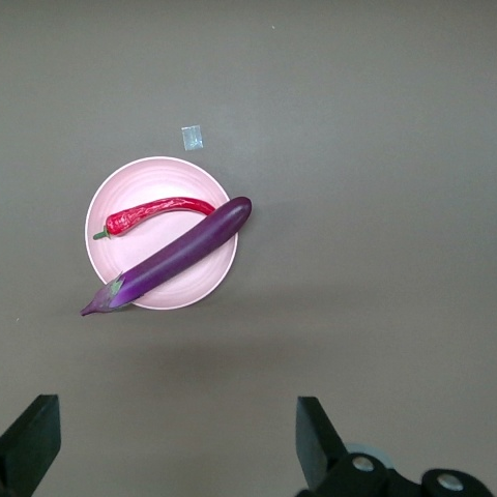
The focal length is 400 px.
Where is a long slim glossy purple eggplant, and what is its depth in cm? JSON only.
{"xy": [221, 225], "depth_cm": 49.1}
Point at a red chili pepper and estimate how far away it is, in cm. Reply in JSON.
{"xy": [117, 223], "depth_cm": 52.1}
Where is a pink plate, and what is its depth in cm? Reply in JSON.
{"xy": [152, 178], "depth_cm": 52.4}
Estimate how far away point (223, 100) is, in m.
0.522
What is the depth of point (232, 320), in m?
0.549
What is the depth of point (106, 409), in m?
0.569
